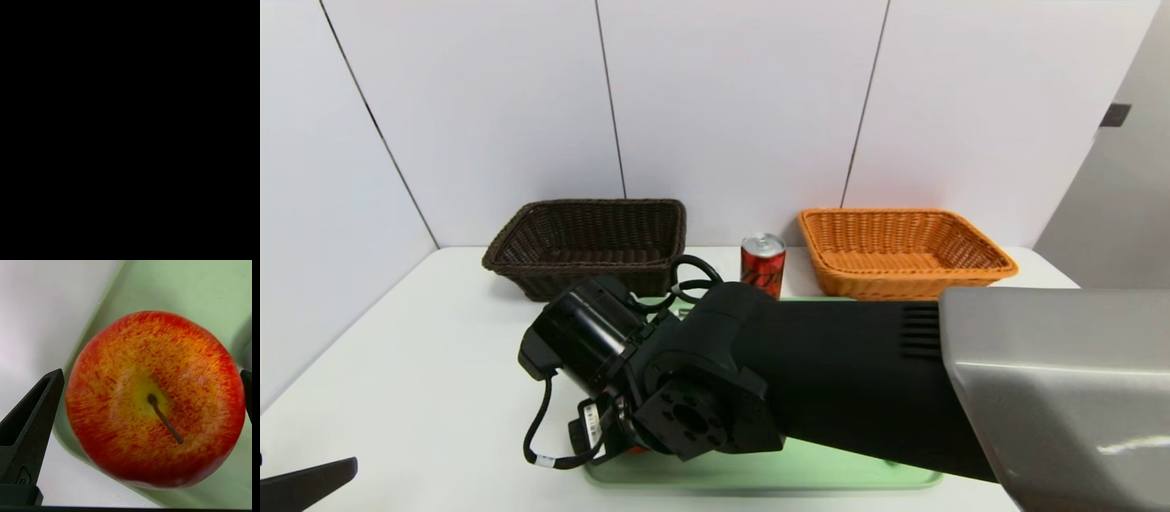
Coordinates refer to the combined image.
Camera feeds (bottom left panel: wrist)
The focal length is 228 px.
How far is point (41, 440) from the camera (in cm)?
9.1
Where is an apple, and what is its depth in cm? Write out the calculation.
Position in the image: (154, 399)
Edges: (104, 329), (209, 475)
Size in pixels = sqrt((209 - 104)^2 + (475 - 329)^2) = 180 px
Real size: about 7.0 cm
Distance = focal length * real size / size in pixels = 228 * 7.0 / 180 = 8.9 cm
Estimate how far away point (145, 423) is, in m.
0.087
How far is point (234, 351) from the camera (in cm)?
14.4
